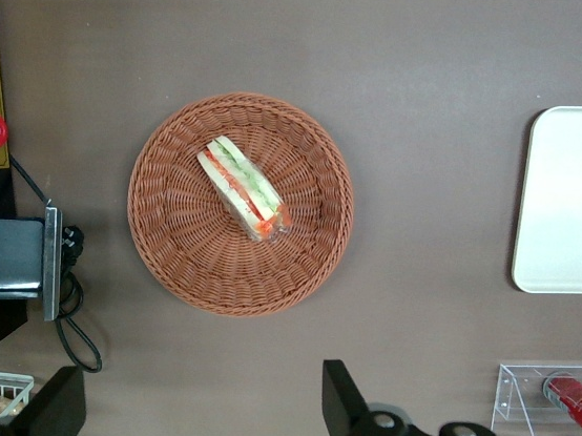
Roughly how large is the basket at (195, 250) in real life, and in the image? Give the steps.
Physical span ≈ 29.2 cm
Edges: (128, 204), (352, 204)
Span in the image = 352 - 128 = 224 px
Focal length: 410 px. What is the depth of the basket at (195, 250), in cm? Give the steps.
Depth = focal length × physical span / span in the image = 410 × 29.2 / 224 = 53.4 cm
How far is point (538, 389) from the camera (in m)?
0.637
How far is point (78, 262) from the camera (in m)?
0.603
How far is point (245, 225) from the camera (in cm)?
49.7
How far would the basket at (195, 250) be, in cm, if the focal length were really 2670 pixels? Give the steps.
Depth = focal length × physical span / span in the image = 2670 × 29.2 / 224 = 348.1 cm
